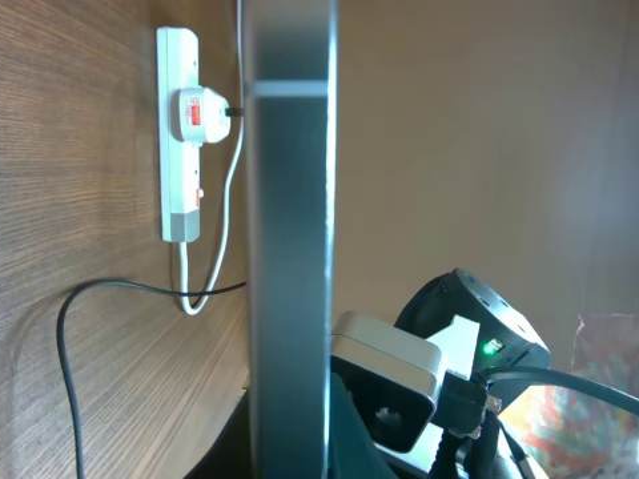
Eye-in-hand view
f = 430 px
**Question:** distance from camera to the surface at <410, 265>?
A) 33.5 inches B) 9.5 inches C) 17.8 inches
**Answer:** A) 33.5 inches

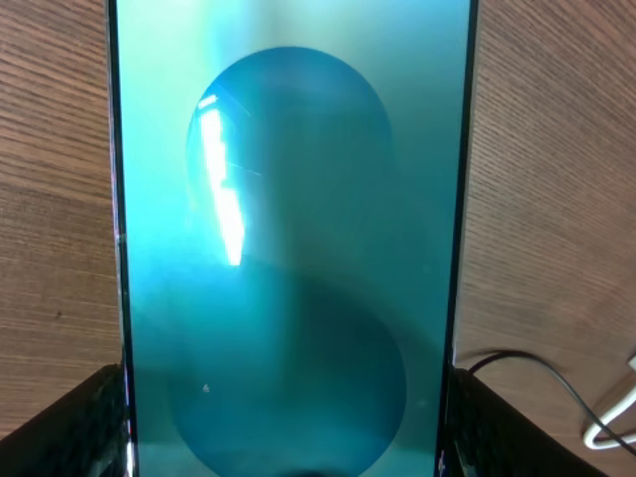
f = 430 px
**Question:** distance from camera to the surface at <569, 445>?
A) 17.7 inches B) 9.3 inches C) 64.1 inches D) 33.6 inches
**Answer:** A) 17.7 inches

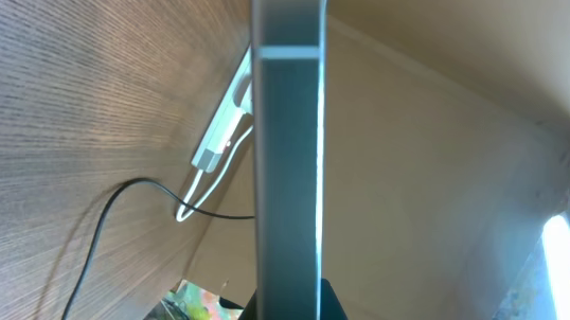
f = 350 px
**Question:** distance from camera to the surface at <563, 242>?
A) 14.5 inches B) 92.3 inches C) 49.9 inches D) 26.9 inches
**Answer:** B) 92.3 inches

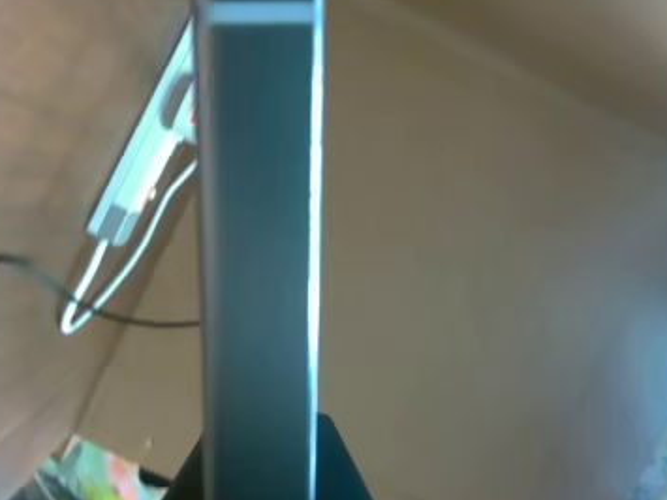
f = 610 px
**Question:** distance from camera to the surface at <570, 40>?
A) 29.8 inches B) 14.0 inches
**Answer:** A) 29.8 inches

